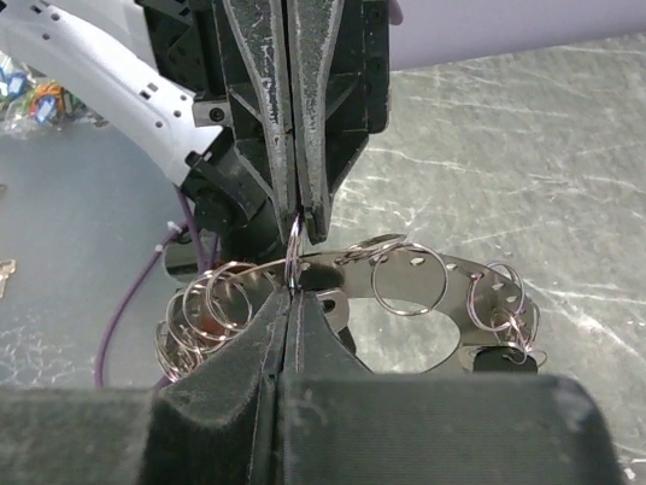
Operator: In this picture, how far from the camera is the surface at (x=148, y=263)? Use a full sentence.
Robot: Looking through the camera, the surface at (x=148, y=263) is about 57.6 cm away.
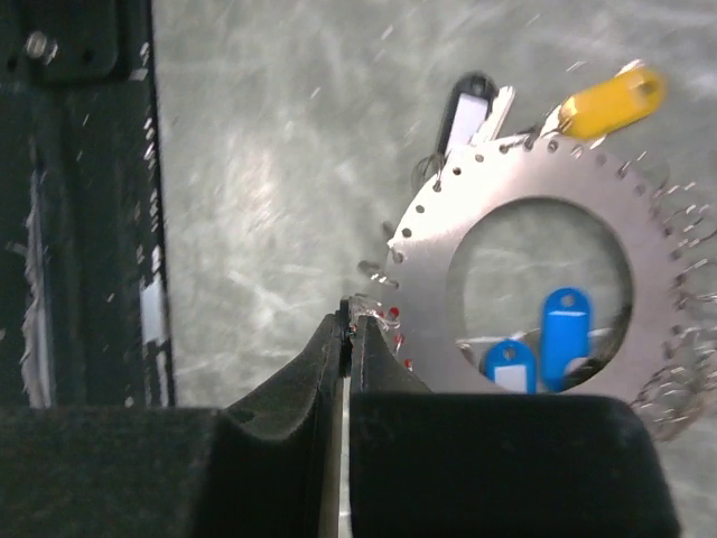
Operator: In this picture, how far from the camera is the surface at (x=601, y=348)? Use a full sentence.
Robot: Looking through the camera, the surface at (x=601, y=348) is about 22.1 cm away.
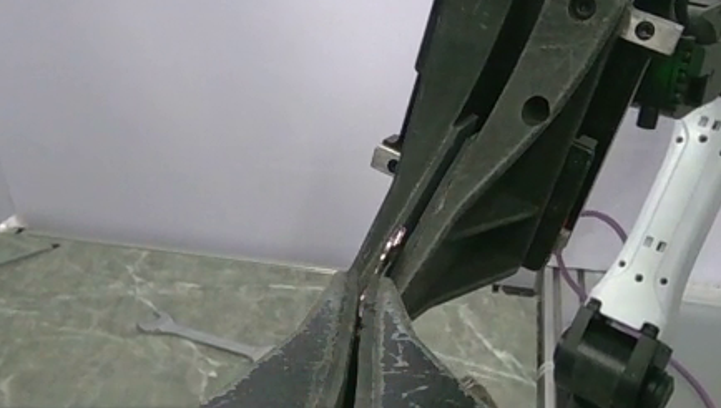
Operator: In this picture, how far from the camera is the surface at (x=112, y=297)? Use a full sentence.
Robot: Looking through the camera, the surface at (x=112, y=297) is about 82.5 cm away.
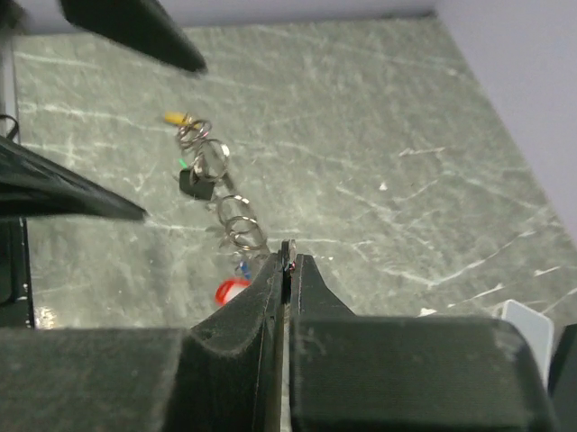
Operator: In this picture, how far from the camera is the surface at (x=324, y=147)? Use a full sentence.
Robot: Looking through the camera, the surface at (x=324, y=147) is about 55.3 cm away.
